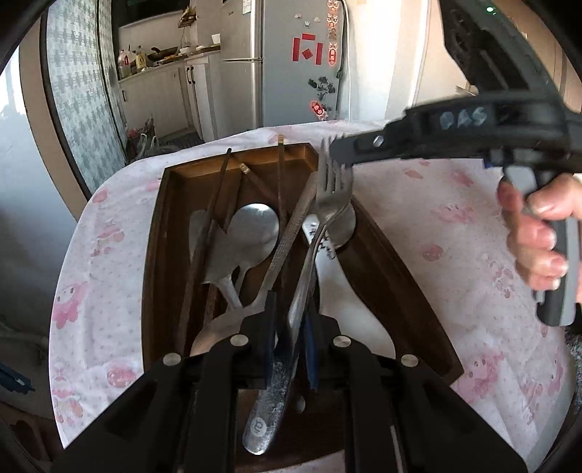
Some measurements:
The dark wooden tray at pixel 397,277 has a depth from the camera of 14 centimetres.
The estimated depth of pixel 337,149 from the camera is 14 centimetres.
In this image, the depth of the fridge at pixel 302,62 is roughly 64 centimetres.
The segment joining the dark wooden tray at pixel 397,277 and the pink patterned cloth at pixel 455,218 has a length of 16 centimetres.
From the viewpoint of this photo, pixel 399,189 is 25 centimetres away.
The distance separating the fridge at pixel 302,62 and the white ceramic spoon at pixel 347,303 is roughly 87 centimetres.
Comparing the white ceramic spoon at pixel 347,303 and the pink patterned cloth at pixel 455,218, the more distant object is the pink patterned cloth.
